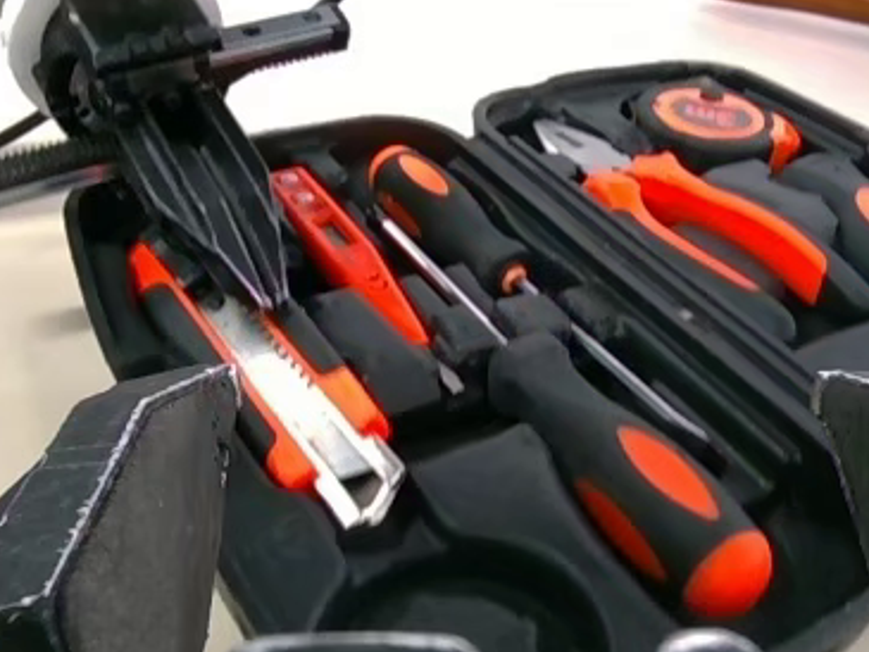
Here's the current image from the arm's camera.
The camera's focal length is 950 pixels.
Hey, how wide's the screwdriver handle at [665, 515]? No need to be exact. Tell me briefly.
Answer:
Best guess: 26 millimetres.
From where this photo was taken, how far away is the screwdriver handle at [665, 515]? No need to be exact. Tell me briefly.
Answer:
205 millimetres from the camera.
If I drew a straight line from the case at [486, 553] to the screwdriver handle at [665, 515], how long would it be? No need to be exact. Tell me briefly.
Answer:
Just about 40 millimetres.
